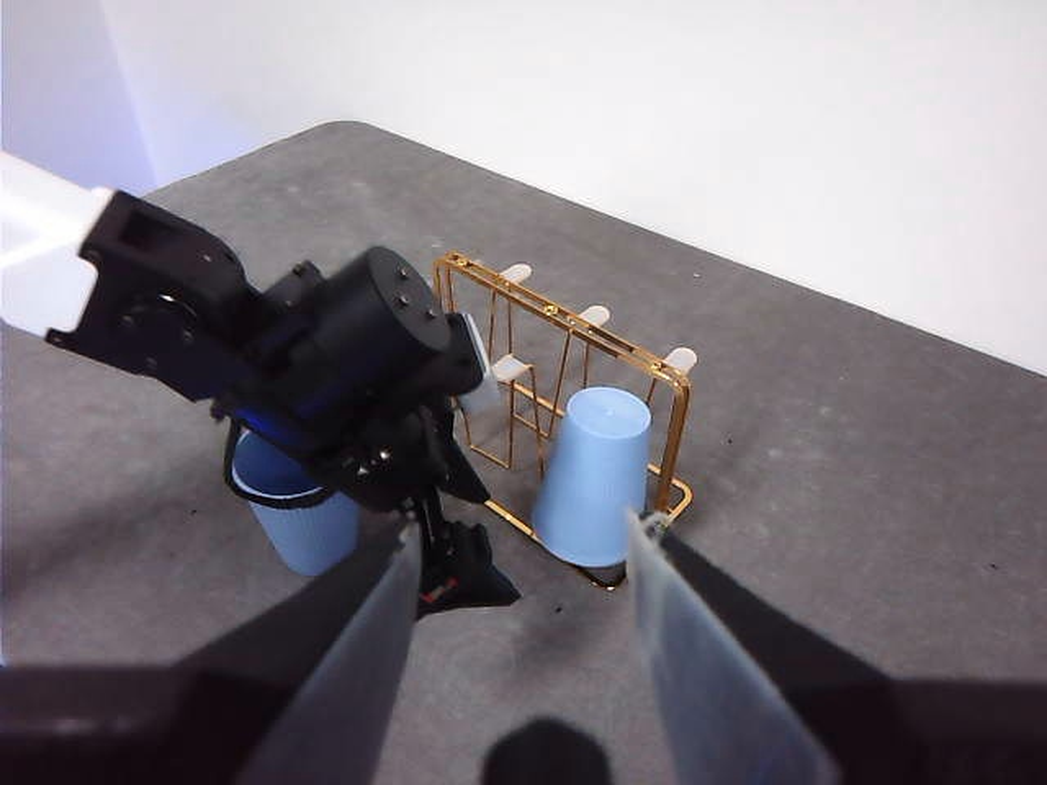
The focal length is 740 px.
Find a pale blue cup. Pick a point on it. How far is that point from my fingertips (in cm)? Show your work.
Where the fingertips would meet: at (535, 532), depth ≈ 13.4 cm
Pale blue cup: at (597, 465), depth ≈ 46.9 cm
Forward = object depth - fingertip depth = 46.9 - 13.4 = 33.5 cm
Right of the fingertips ≈ 3.9 cm
Down from the fingertips ≈ 2.2 cm
Total distance = √(forward² + right² + down²) = √(33.5² + 3.9² + 2.2²) = 33.8 cm
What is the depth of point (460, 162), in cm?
104.8
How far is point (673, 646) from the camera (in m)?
0.107
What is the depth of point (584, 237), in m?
0.915
